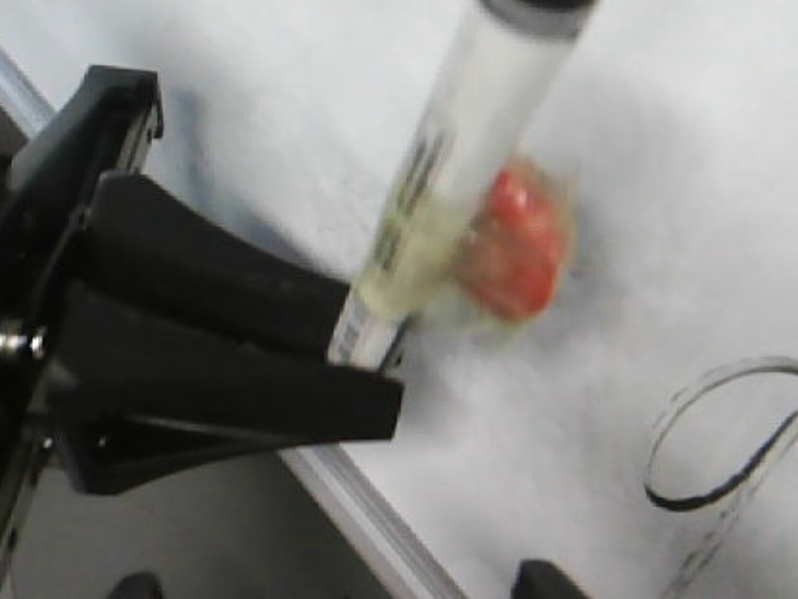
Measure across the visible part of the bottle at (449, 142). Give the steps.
Actual span: about 1.5 cm
Edges: (417, 128), (507, 168)
Span in the image = sqrt((507 - 417)^2 + (168 - 128)^2) = 98 px
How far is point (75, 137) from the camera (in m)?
0.222
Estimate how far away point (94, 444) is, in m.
0.202
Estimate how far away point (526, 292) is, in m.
0.166
